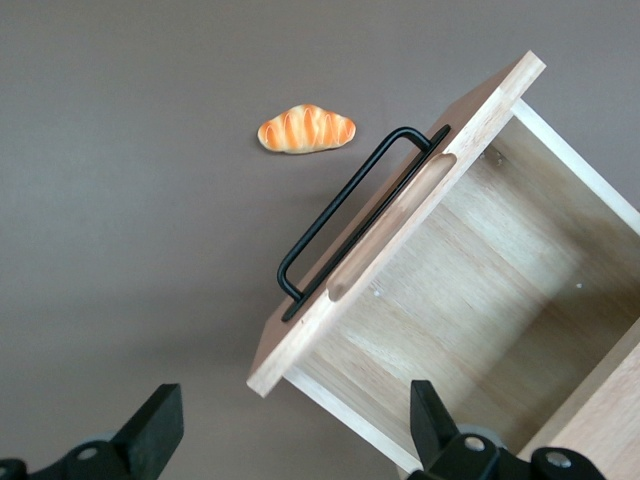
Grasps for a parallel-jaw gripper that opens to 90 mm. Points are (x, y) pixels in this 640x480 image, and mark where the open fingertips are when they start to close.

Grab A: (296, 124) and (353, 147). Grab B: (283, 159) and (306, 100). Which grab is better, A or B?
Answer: B

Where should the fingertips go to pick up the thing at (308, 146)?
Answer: [[304, 100], [309, 160]]

